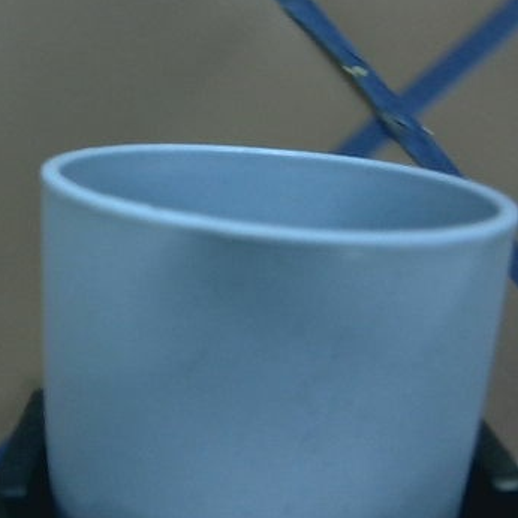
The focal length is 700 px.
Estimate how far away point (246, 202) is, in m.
0.171
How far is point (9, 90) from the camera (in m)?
0.223
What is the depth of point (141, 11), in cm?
22.8
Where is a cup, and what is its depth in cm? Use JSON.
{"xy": [271, 321], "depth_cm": 10.0}
